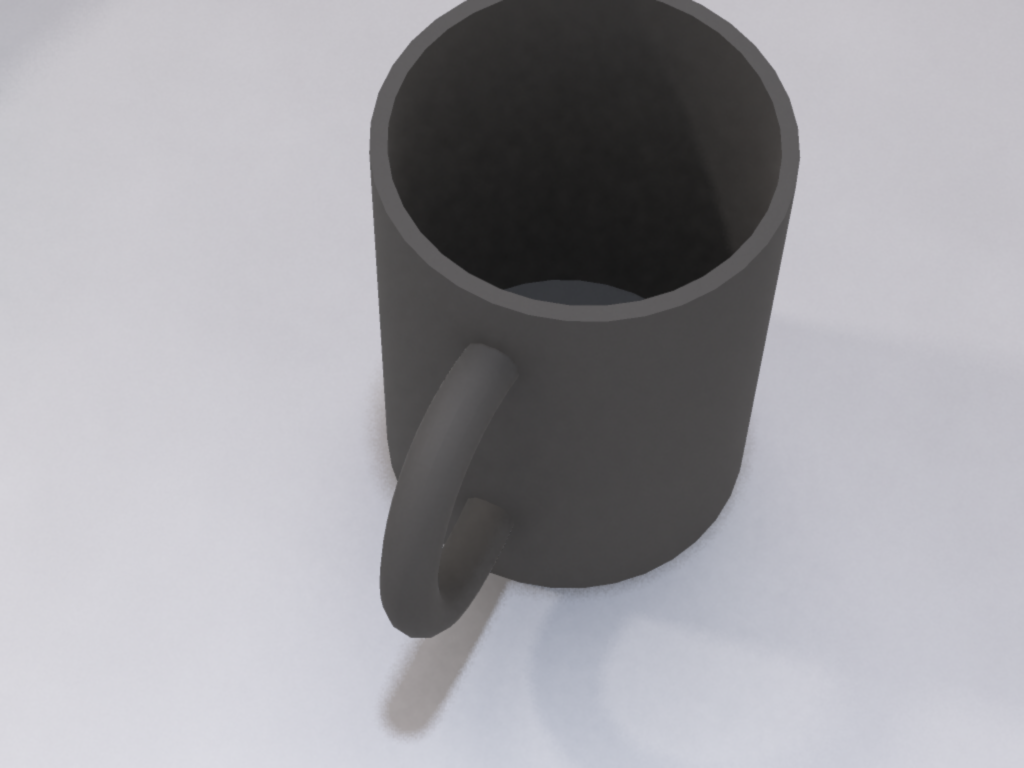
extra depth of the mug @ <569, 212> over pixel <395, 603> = 73 millimeters.
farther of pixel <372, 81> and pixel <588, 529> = Pixel <372, 81>.
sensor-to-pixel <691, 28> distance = 415 millimeters.
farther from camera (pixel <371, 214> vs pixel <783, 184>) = Pixel <371, 214>.
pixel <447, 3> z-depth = 536 millimeters.
